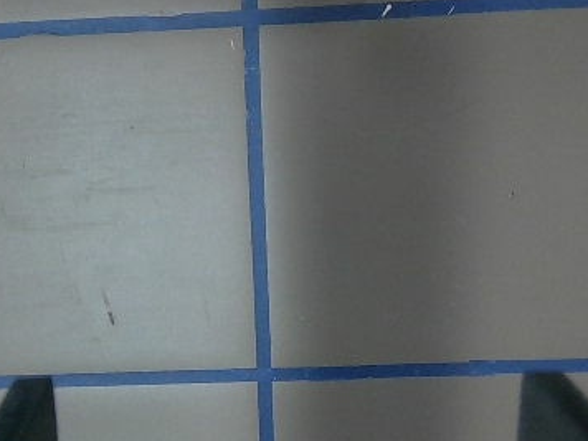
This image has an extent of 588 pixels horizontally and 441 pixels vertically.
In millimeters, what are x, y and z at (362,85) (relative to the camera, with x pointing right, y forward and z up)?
(42, 483, 84)

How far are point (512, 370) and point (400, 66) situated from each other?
0.218m

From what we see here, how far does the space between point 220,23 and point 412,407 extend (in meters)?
0.286

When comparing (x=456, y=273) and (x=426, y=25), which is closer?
(x=426, y=25)

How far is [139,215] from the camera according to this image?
500 millimetres

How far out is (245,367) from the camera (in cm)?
52.9

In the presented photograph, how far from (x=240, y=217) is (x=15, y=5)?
0.636 feet

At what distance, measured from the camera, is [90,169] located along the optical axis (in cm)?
49.1

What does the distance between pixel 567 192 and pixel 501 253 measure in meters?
0.056

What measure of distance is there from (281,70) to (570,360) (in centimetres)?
27.2

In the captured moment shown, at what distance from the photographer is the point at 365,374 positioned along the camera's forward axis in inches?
20.97

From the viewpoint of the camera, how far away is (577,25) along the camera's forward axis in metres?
0.478

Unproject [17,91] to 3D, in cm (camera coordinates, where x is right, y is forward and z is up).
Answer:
(-17.6, 47.7, 8.2)

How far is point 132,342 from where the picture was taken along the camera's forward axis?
52.2 cm

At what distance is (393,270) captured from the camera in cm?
51.4

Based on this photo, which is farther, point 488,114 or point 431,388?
point 431,388

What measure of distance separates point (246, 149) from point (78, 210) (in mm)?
118

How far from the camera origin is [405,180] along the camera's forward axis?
49.9 centimetres

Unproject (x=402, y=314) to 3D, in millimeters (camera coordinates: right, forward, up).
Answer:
(71, 522, -62)

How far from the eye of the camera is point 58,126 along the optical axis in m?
0.483

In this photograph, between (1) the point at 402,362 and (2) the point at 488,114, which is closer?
(2) the point at 488,114
